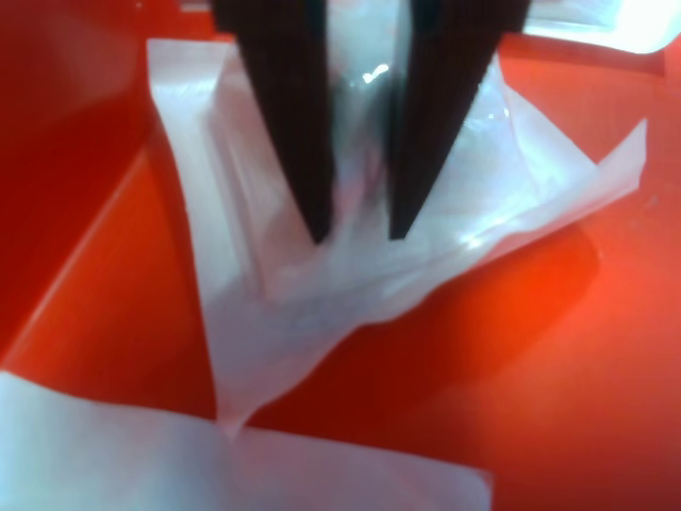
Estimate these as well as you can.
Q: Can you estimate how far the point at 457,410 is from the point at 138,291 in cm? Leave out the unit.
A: 5.5
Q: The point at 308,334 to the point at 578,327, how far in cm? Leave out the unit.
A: 4.3
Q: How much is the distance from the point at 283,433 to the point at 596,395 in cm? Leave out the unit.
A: 4.5
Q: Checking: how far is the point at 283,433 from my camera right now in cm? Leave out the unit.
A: 9.0
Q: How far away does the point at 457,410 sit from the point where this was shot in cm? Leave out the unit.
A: 9.4
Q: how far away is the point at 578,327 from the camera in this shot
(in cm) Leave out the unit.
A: 10.3
